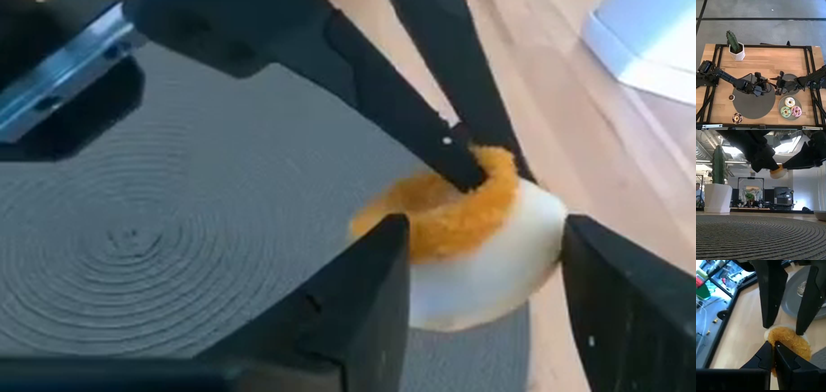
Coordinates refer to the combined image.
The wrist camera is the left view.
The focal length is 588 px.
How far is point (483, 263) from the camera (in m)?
0.109
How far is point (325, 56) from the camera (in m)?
0.118
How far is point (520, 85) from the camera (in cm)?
42.7
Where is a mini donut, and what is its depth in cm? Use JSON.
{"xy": [458, 251], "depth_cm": 11.0}
